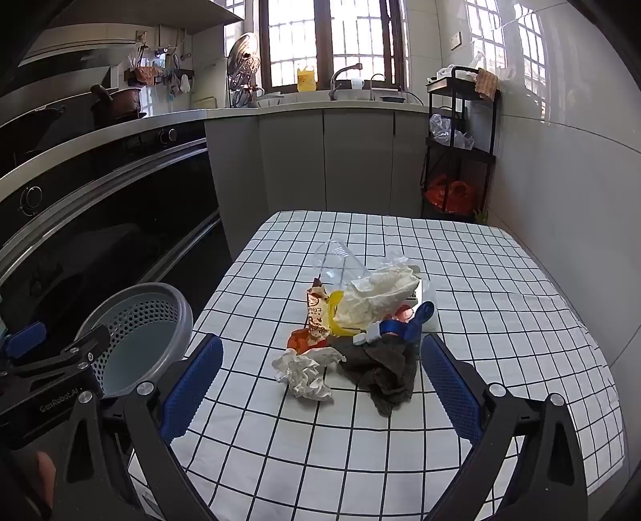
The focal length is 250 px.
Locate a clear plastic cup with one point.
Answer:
[337, 261]

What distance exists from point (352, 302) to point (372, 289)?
3.0 centimetres

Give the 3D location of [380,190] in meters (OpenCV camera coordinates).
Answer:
(0.313, -0.444, 1.246)

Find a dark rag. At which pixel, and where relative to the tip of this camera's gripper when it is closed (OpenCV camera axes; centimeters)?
(385,373), offset (6.3, 6.4, 10.0)

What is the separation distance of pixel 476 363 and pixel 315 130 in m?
1.227

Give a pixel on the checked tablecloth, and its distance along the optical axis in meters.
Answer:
[501, 321], 0.313 meters

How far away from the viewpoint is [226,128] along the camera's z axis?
33.25 inches

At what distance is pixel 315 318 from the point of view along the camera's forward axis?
0.309m

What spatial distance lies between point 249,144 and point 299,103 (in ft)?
1.079

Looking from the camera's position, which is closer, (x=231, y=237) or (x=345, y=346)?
(x=345, y=346)

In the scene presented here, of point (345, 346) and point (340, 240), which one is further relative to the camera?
point (340, 240)

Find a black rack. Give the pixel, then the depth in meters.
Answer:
[460,152], 0.732 meters

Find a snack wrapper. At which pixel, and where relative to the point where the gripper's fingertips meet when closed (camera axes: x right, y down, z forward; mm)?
[317, 317], offset (-7, 19, 184)

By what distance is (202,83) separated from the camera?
1.117 m

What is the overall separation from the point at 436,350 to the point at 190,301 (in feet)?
2.807

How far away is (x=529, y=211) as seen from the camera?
540mm

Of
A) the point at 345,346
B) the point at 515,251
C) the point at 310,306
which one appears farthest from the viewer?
the point at 515,251

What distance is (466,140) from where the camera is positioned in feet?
2.537

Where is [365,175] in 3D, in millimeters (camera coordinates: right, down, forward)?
(227, -516, 1215)

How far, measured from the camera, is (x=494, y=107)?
58.8 cm

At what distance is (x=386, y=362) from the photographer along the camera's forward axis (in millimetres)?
226

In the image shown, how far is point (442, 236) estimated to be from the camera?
0.535 metres

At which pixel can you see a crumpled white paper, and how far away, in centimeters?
(307, 373), 23.7 centimeters
